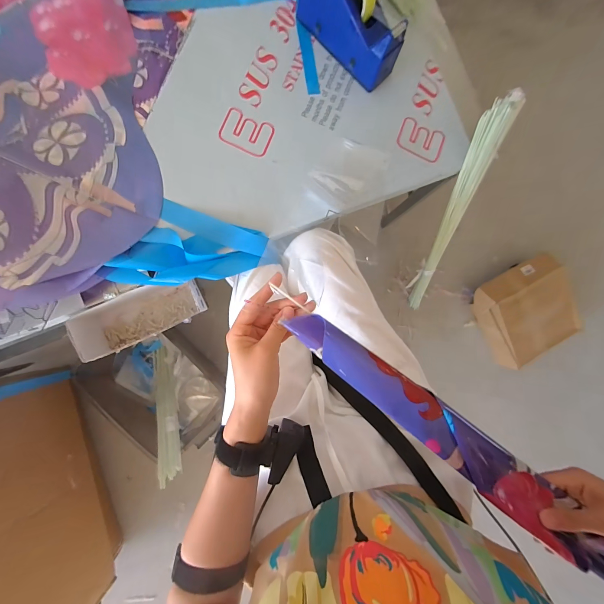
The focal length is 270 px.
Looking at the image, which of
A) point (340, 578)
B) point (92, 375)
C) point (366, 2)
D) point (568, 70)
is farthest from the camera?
point (568, 70)

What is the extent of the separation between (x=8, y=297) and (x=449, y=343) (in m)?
1.19

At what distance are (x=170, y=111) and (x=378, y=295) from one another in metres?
0.83

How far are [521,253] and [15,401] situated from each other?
5.500 ft

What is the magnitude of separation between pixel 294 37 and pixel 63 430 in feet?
3.51

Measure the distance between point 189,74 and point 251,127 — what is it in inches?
5.87

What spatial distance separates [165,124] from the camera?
503 millimetres

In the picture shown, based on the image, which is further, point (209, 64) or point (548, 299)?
point (548, 299)

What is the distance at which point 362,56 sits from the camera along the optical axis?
0.50 metres

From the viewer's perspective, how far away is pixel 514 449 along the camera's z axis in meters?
0.60

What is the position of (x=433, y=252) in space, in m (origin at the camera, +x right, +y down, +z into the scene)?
(0.389, -0.144, 0.804)

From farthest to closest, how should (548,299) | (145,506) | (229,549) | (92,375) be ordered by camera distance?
(548,299), (145,506), (92,375), (229,549)

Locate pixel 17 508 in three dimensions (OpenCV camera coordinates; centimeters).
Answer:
(-64.0, 46.5, 60.5)

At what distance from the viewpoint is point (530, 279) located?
40.78 inches

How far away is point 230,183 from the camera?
1.674 ft

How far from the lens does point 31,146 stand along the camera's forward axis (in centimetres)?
46.8

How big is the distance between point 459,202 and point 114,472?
1.25m

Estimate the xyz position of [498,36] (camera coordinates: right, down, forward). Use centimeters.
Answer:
(101.3, -137.0, 142.0)

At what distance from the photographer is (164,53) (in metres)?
0.51

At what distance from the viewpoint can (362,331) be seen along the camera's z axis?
0.43m

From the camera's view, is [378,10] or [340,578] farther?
[378,10]

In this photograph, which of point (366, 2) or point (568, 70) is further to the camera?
point (568, 70)

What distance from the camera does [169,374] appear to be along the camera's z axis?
2.679ft
